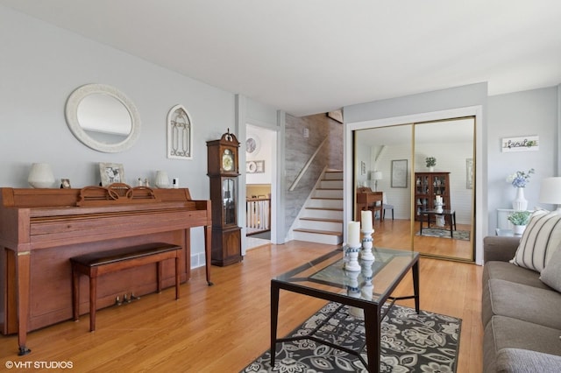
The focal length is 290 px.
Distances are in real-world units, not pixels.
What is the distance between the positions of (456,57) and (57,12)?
12.3ft

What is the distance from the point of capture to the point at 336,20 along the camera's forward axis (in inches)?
94.6

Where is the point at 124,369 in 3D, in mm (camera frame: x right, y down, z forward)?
(-909, 1068, 1684)

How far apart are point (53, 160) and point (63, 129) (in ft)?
0.97

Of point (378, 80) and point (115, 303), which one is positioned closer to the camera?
point (115, 303)

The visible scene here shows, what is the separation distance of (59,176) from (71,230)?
0.75 m

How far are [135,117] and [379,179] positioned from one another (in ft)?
12.1

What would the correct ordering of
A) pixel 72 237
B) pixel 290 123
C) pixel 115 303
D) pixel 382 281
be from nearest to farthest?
pixel 382 281
pixel 72 237
pixel 115 303
pixel 290 123

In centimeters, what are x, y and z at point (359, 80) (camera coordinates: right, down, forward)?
(102, -137, 371)

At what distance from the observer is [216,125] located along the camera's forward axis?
405cm

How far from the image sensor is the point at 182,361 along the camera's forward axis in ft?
5.79

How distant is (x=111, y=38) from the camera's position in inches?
106

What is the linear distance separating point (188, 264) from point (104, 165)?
134cm

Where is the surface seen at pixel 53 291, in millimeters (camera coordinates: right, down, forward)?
(-1747, 808, 2223)

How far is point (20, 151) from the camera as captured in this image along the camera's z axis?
233cm

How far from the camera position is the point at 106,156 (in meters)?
2.87

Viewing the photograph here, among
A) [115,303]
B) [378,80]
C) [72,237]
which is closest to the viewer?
[72,237]

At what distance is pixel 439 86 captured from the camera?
3.93 meters

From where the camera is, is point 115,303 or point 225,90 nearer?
point 115,303

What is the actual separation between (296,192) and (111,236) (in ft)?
12.6

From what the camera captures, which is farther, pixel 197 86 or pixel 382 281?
pixel 197 86

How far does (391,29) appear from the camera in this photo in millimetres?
2527

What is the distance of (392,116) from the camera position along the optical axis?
4480 millimetres
